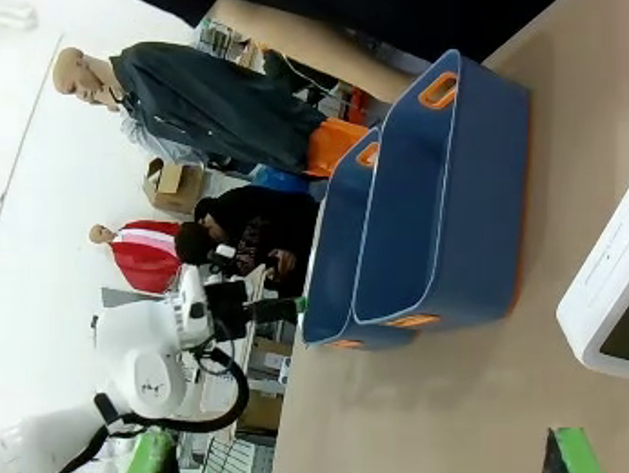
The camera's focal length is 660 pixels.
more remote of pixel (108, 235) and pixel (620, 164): Pixel (108, 235).
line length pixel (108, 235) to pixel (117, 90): 289.5 cm.
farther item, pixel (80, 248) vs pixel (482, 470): Pixel (80, 248).
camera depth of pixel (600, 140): 52.6 cm.
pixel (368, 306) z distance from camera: 74.2 cm.
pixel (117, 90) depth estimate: 221.1 cm.
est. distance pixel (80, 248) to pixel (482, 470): 473.2 cm.
